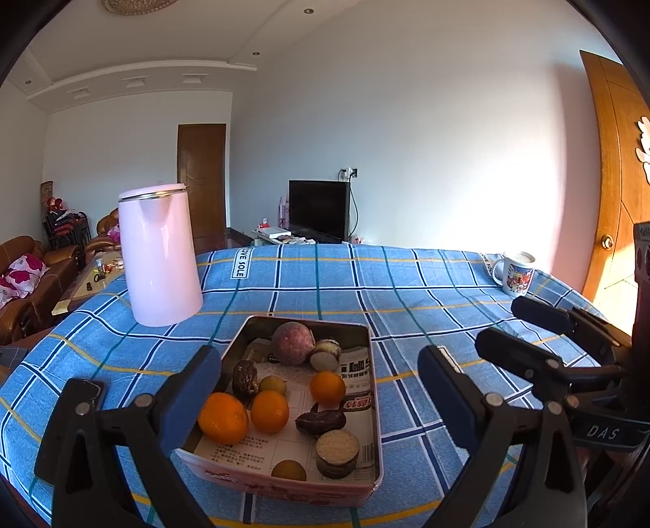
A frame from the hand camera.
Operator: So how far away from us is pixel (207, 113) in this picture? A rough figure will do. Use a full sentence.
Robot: Looking through the camera, pixel (207, 113) is about 3.31 meters away.
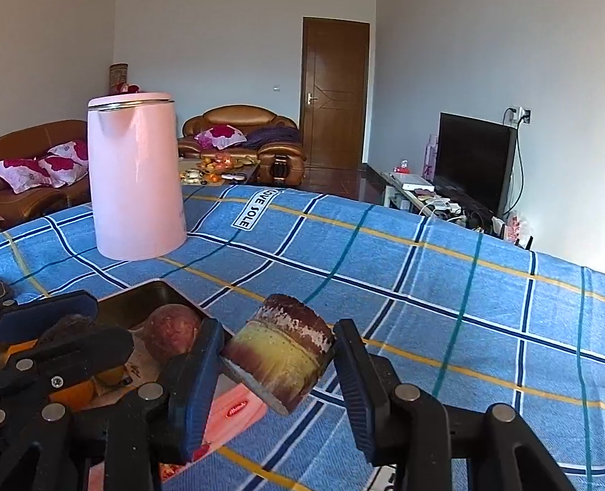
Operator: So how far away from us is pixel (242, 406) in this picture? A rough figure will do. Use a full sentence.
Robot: Looking through the camera, pixel (242, 406) is about 0.19 meters away.
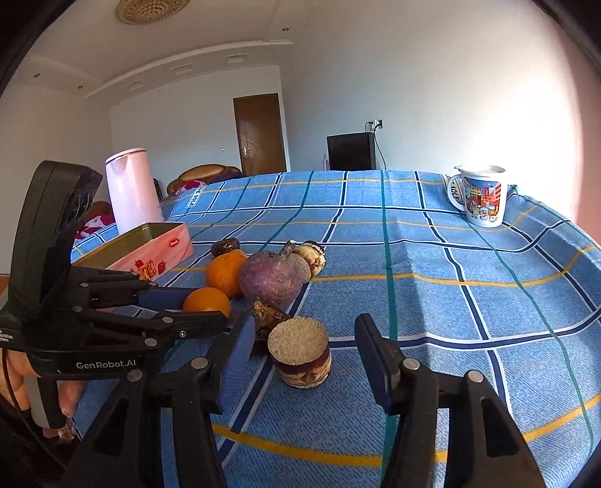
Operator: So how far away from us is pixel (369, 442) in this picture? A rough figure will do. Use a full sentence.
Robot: Looking through the camera, pixel (369, 442) is about 0.08 meters away.
